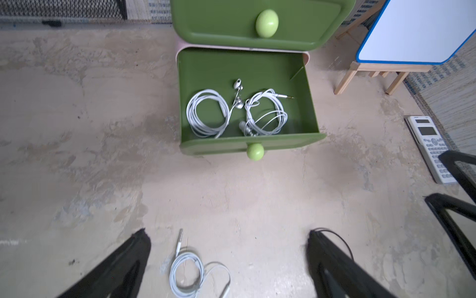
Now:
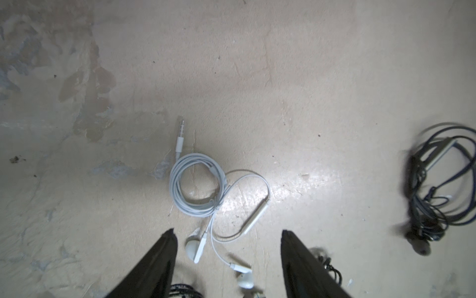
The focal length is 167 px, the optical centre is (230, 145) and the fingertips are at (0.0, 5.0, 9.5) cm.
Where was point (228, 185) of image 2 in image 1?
[205, 274]
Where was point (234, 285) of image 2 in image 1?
out of view
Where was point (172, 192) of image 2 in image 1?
[170, 281]
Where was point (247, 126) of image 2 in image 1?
[216, 233]
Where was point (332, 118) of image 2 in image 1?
[261, 227]
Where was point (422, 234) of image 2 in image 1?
out of view
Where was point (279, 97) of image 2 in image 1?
[232, 216]
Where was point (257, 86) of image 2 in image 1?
[221, 211]
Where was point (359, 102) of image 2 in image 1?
[273, 218]
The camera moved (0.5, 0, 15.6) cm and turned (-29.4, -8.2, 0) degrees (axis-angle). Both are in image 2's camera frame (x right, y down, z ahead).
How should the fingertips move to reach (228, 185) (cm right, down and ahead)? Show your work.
In image 1: (205, 274)
Lens distortion: small, but non-square pixels can throw off triangulation
Estimated depth: about 15.2 cm
Right of the camera: about -0.1 cm
Down from the camera: about 3.5 cm
Offset = (right, down, depth) - fingertips = (-0.1, 3.5, 15.2) - (0.0, 5.0, 9.5) = (-0.1, -1.5, 5.7) cm
Is that point where the fingertips would close? no
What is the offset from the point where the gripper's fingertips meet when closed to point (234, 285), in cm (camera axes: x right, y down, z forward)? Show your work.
In image 1: out of view, so can't triangulate
Estimated depth: about 16.6 cm
Right of the camera: about 0.5 cm
Down from the camera: about 13.2 cm
Offset = (right, down, depth) - fingertips = (0.5, 13.2, 16.6) - (0.0, 5.0, 9.5) = (0.5, 8.2, 7.1) cm
Is that point where the fingertips would close? no
